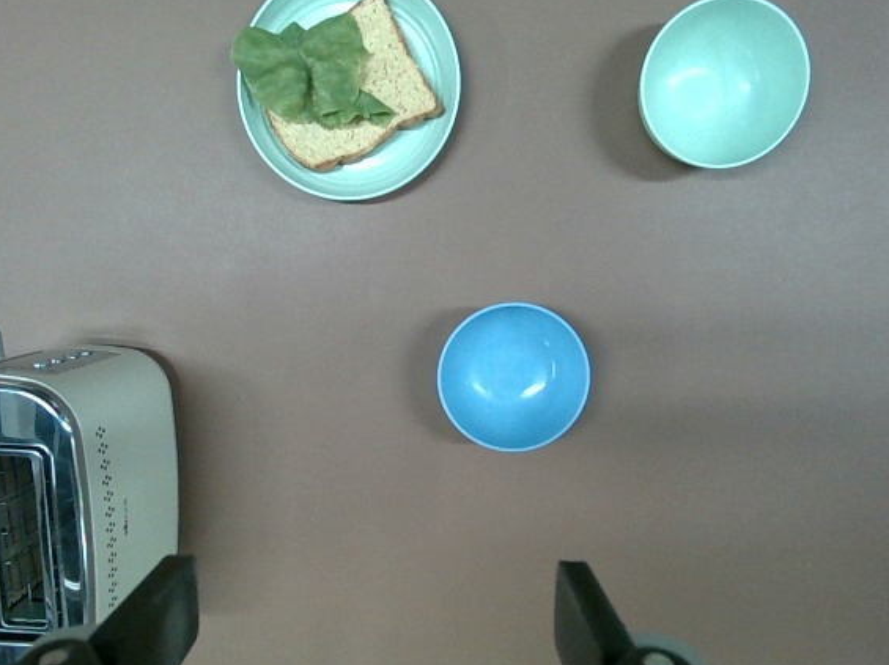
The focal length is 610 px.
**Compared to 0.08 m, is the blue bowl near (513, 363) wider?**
Yes.

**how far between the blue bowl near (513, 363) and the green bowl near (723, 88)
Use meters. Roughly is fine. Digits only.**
0.30

